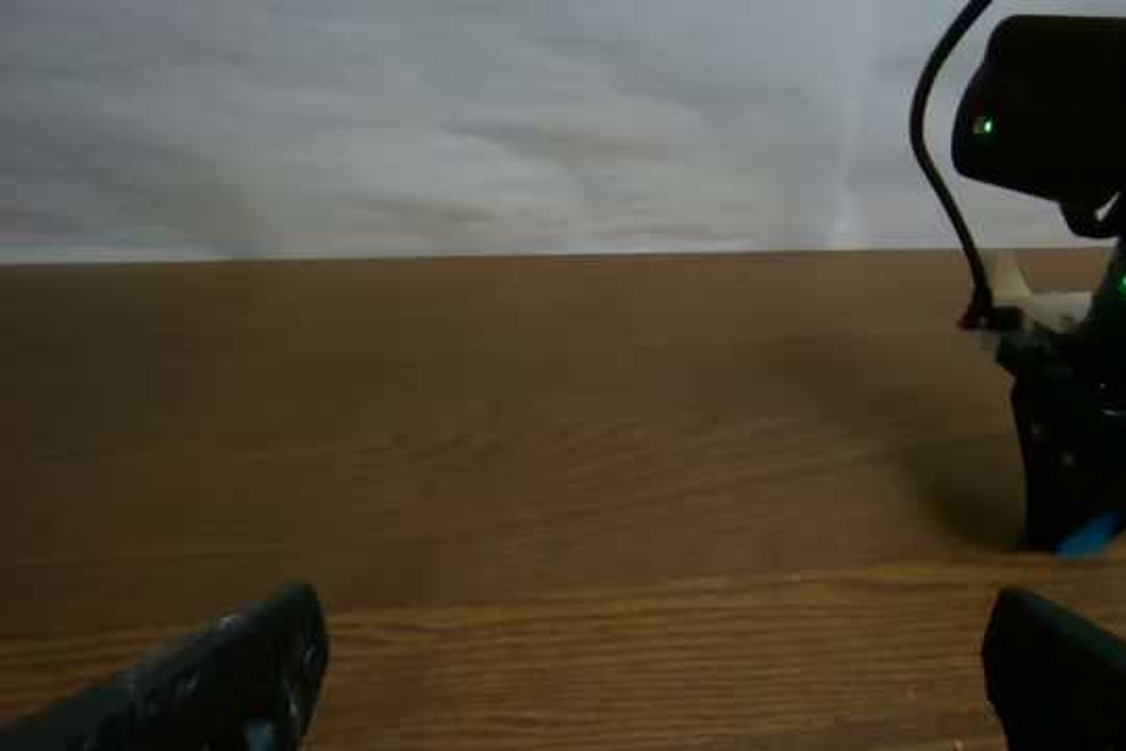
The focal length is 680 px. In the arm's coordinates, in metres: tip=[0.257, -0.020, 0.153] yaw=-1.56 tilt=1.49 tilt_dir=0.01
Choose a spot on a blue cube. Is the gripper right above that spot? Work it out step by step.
Blue cube: at (1087, 537)
Going straight down, the gripper lands: below the image
Gap right in the image ~ 0.197 m
Gap up in the image ~ 0.176 m
Image right, in the arm's axes = (cos(yaw), sin(yaw)) = (cos(-1.56), sin(-1.56)) = (0.011, -1.000)
Image up, in the arm's axes = (-sin(yaw), cos(yaw)) = (1.000, 0.011)
Move = gap right * image right + gap up * image up = 0.197 * (0.011, -1.000) + 0.176 * (1.000, 0.011) = (0.178, -0.195) m
New position = tip + move = (0.257, -0.020) + (0.178, -0.195) = (0.435, -0.215) m
Length of the move = sqrt(0.178**2 + (-0.195)**2) = 0.264 m
Lined up (within 0.02 m)? 0.264 >= 0.02, so no
